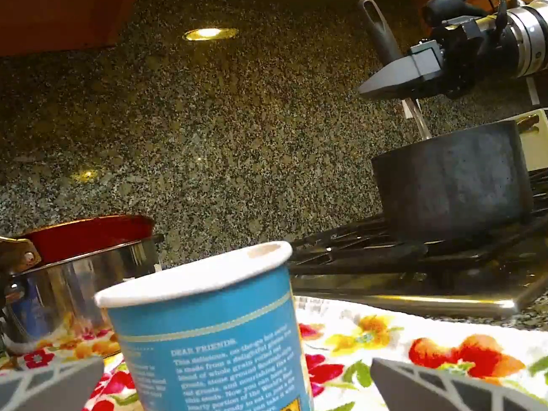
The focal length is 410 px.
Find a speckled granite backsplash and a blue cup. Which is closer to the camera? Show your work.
Speckled granite backsplash: pixel (241, 139), depth: about 81.2 cm
Blue cup: pixel (207, 331), depth: about 14.2 cm
Depths: 14.2 < 81.2
Closer: blue cup
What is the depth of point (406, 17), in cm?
107.6
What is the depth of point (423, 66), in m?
0.390
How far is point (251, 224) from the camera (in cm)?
81.3
